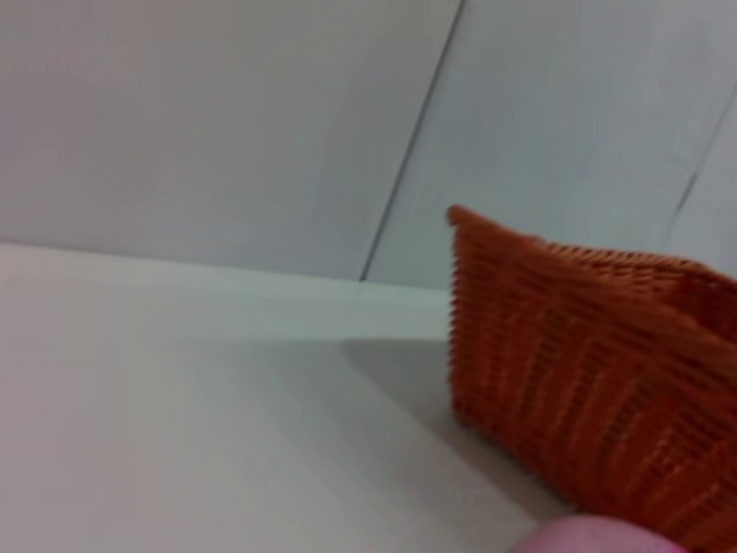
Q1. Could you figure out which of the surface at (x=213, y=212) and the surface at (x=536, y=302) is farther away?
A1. surface at (x=213, y=212)

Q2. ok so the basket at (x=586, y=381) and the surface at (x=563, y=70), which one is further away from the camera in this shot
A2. surface at (x=563, y=70)

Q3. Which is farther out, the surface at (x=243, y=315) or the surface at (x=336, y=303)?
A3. surface at (x=336, y=303)

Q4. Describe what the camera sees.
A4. An orange-brown woven basket sits on a plain white surface at the right, casting a soft shadow to its left. Part of a rounded pink object shows at the bottom edge, and pale panels with dark seams stand behind. The left side of the surface is empty.

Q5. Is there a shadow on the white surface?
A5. Yes, there is a soft shadow on it.

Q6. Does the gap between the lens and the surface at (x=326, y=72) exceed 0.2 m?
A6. yes

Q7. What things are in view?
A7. A woven basket and a rounded pink object.

